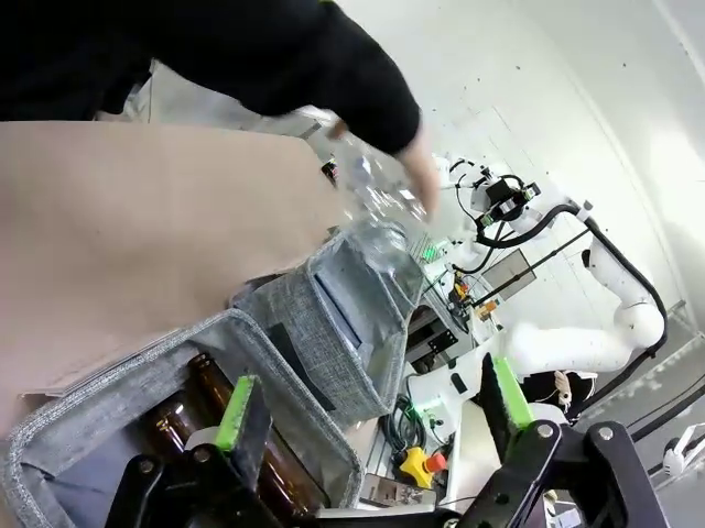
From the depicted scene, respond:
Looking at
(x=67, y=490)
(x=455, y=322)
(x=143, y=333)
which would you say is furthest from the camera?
(x=455, y=322)

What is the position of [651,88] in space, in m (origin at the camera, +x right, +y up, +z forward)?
(2.250, 1.371, 2.185)

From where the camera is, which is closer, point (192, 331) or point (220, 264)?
point (192, 331)

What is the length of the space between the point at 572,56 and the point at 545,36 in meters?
0.268

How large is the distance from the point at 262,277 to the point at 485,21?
3.178m

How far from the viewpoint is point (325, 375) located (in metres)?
0.456

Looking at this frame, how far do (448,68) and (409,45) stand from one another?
1.244 feet

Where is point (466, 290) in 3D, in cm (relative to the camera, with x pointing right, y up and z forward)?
(73.3, -13.5, 251.8)

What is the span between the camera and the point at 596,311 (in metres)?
2.971

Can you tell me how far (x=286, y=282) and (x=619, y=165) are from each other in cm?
333.7

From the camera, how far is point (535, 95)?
2783 mm

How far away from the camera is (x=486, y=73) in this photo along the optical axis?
2.843m

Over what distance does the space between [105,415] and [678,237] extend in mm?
3690

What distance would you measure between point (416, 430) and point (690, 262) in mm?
3128

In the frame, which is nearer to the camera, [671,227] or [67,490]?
[67,490]

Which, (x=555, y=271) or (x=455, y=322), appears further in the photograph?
(x=555, y=271)

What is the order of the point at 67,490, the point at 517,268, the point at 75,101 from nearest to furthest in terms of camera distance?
the point at 67,490, the point at 75,101, the point at 517,268

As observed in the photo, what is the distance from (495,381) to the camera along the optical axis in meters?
0.125

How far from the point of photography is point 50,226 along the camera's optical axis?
0.308 metres

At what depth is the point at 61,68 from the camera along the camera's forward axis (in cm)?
33.4

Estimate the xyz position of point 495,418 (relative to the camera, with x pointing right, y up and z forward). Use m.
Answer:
(0.047, -0.049, 0.121)

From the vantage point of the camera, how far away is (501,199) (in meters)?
0.816

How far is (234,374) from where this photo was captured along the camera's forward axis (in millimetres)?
398
